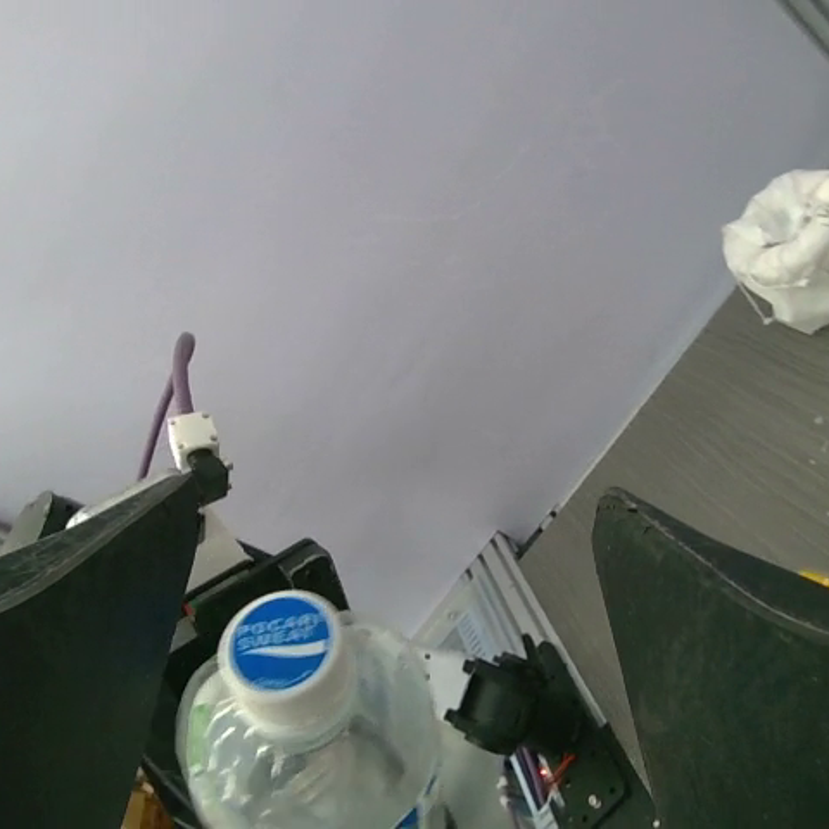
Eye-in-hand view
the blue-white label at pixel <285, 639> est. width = 2.3 cm.
